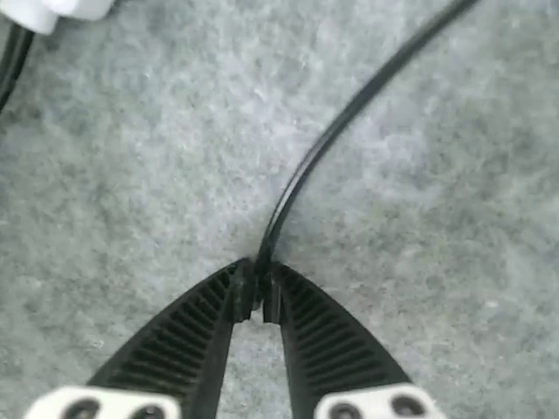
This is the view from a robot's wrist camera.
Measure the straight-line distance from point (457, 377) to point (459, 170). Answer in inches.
Around 2.9in.

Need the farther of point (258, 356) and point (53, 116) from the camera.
Point (258, 356).

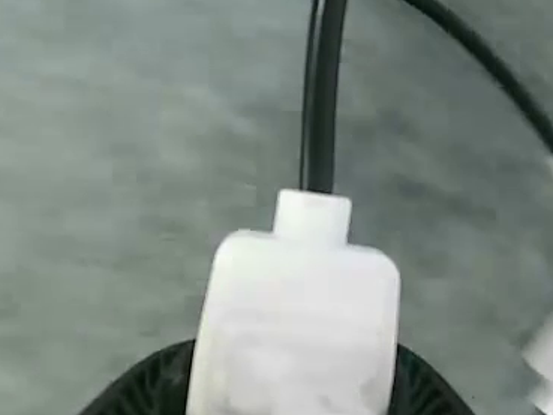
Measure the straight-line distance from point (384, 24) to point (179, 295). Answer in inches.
Around 3.5in.

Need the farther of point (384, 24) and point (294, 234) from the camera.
Point (384, 24).

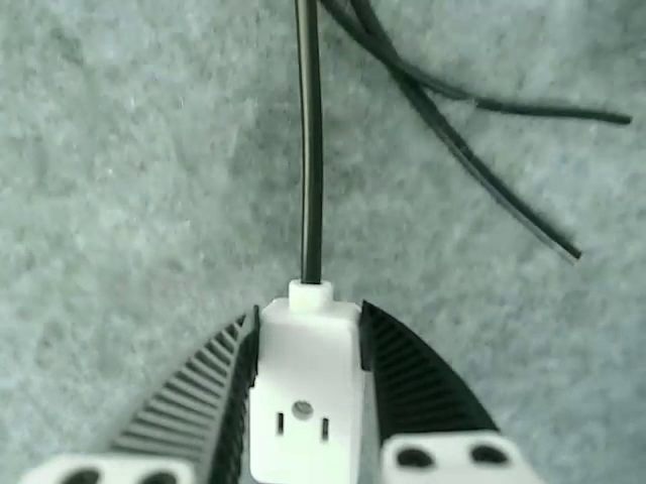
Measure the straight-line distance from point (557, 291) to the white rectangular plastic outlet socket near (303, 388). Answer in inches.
Around 3.4in.

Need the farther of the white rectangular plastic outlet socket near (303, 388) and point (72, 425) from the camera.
Point (72, 425).

